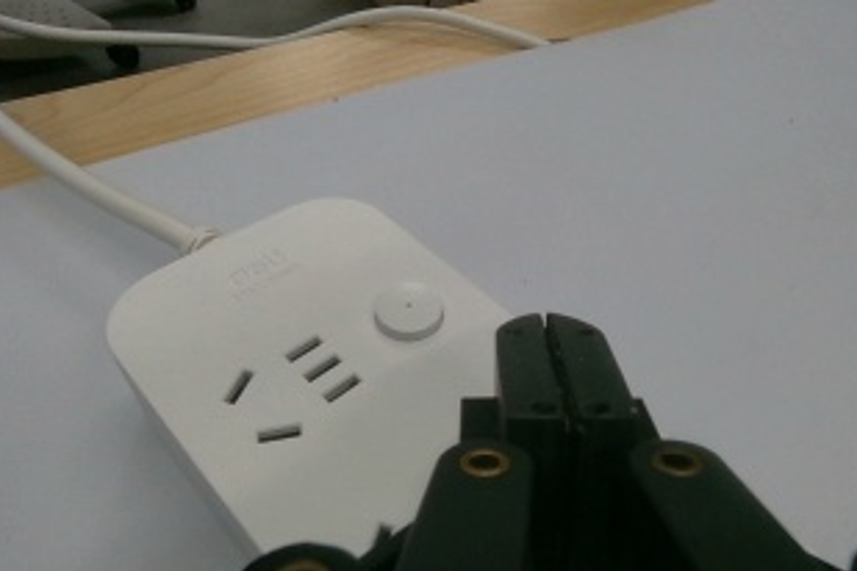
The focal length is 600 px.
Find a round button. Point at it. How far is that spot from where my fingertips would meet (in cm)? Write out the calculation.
Where the fingertips would meet: at (534, 372), depth ≈ 11.4 cm
Round button: at (411, 311), depth ≈ 12.5 cm
Ahead = object depth - fingertip depth = 12.5 - 11.4 = 1.1 cm
Right of the fingertips ≈ -2.4 cm
Down from the fingertips ≈ -1.2 cm
Distance = √(ahead² + right² + down²) = √(1.1² + (-2.4)² + (-1.2)²) = 2.9 cm
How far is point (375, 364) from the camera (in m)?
0.119
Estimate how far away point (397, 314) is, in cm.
12.4
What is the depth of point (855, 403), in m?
0.162
